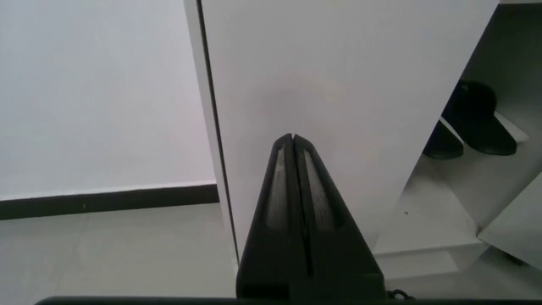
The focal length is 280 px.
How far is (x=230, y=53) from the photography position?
21.0cm

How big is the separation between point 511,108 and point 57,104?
2.778 feet

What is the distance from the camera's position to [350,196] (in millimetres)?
367

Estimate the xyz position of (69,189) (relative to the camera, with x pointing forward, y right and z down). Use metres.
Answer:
(0.709, -0.515, 0.084)

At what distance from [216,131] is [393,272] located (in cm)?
58.0

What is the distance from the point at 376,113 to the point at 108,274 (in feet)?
2.236

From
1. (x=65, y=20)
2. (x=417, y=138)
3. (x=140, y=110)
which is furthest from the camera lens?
(x=140, y=110)

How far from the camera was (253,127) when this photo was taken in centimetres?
26.0

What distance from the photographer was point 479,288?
0.630 meters

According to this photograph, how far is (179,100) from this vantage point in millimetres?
566

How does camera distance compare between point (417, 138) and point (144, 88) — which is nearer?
point (417, 138)

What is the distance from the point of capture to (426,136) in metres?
0.310

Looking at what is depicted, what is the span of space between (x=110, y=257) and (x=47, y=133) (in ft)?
1.042

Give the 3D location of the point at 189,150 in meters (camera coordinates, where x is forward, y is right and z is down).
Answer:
(0.659, -0.191, -0.015)

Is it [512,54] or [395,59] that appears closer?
[395,59]

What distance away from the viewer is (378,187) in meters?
0.363

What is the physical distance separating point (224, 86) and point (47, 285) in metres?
0.708

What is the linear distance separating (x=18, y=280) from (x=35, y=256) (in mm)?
55

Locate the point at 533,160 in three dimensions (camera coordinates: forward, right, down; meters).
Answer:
(0.441, 0.424, 0.006)

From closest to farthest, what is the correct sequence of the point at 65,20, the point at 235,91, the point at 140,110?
the point at 235,91, the point at 65,20, the point at 140,110

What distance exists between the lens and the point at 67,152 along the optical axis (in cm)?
63.3

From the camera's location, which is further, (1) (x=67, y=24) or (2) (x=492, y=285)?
(2) (x=492, y=285)

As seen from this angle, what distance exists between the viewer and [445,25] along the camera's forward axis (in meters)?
0.223
